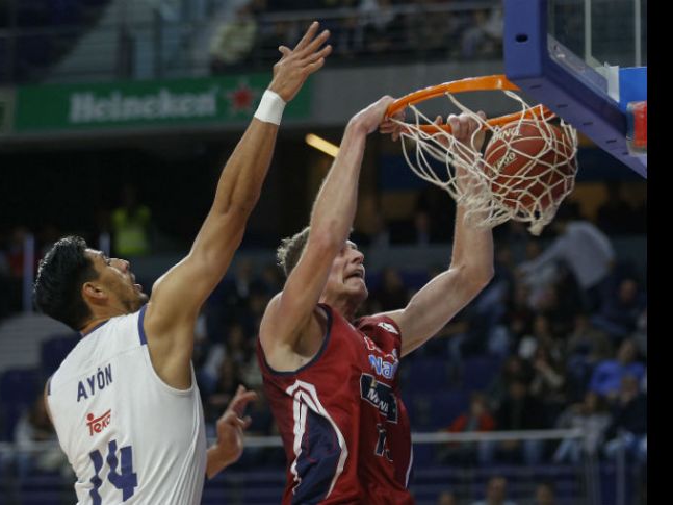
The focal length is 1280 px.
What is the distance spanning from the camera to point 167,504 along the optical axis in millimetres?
3981

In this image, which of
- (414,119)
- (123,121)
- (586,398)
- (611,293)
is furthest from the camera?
(123,121)

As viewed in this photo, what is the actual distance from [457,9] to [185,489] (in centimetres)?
1147

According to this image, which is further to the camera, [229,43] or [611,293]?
[229,43]

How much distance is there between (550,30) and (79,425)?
196cm

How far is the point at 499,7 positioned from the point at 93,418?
439 inches

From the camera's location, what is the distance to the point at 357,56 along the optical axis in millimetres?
15172

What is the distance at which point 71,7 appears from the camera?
57.1 ft

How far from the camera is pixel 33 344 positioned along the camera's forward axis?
1613 cm

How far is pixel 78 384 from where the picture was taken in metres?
4.21

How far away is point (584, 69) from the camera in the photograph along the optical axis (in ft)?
13.5

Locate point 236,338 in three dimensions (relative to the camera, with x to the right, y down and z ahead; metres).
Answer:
(-1.03, 0.89, 13.21)

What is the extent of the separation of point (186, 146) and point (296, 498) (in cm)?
1341

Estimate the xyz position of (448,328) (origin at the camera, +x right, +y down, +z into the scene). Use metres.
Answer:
(1.16, 0.79, 13.23)

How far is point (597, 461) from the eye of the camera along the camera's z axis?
10.5 meters

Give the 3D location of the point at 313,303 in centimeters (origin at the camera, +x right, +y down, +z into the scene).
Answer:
(-7, 16, 409)

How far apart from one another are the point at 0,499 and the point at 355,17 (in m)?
7.03

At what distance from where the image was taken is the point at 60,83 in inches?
626

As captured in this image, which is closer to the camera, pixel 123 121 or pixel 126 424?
pixel 126 424

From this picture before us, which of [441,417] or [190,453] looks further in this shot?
[441,417]

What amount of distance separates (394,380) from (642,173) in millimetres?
1113

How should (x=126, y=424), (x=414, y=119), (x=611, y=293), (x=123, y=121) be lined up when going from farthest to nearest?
(x=123, y=121) → (x=611, y=293) → (x=414, y=119) → (x=126, y=424)

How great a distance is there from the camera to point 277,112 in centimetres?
411
